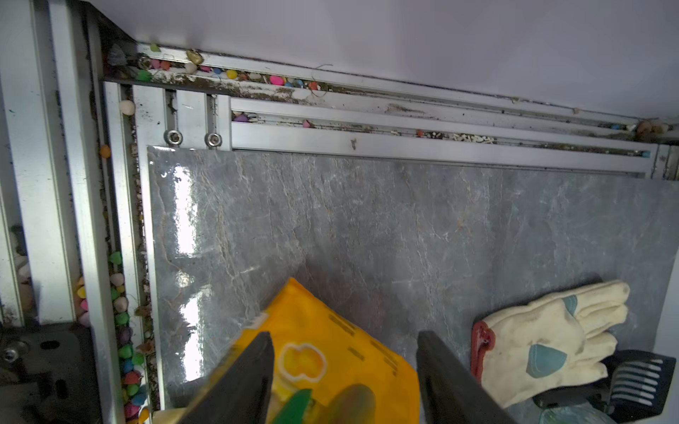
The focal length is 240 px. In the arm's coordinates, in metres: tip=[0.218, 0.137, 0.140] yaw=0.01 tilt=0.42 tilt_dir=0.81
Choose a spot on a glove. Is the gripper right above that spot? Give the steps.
Glove: pixel (551, 341)
Where the gripper would land: (300, 243)
Offset right in the picture ≈ 0.306 m
Offset up in the picture ≈ -0.143 m
Picture right, in the arm's axes = (cos(yaw), sin(yaw)) = (cos(0.01), sin(0.01)) = (1.000, 0.010)
Picture up, in the arm's axes = (-sin(yaw), cos(yaw)) = (-0.010, 1.000)
Move = offset right × picture right + offset up × picture up = 0.306 × (1.000, 0.010) + (-0.143) × (-0.010, 1.000) = (0.307, -0.140) m
New position = tip + move = (0.218, 0.137) + (0.307, -0.140) = (0.525, -0.003) m
Distance to move = √(0.307² + (-0.140)²) = 0.337 m
Lined up (within 0.02 m)? 0.337 ≥ 0.02, so no
